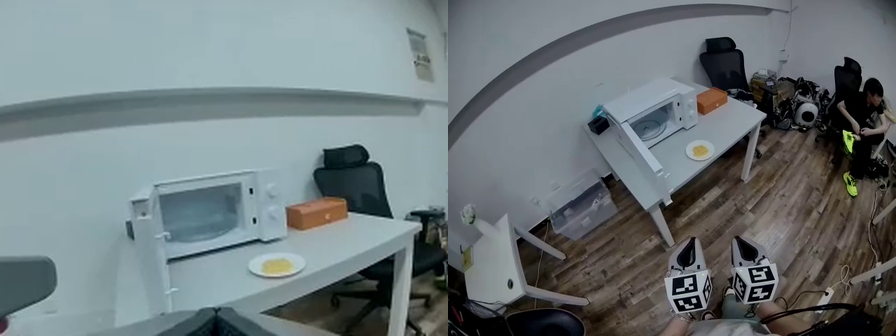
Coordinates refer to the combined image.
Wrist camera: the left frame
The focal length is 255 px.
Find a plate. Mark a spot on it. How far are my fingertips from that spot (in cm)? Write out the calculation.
Where the fingertips would meet: at (204, 299), depth ≈ 10.7 cm
Plate: at (277, 265), depth ≈ 66.7 cm
Forward = object depth - fingertip depth = 66.7 - 10.7 = 56.0 cm
Right of the fingertips ≈ 16.3 cm
Down from the fingertips ≈ 18.2 cm
Total distance = sqrt(forward^2 + right^2 + down^2) = sqrt(56.0^2 + 16.3^2 + 18.2^2) = 61.1 cm
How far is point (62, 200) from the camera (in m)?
1.274
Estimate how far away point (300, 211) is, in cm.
96.9
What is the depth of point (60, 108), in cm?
126.4
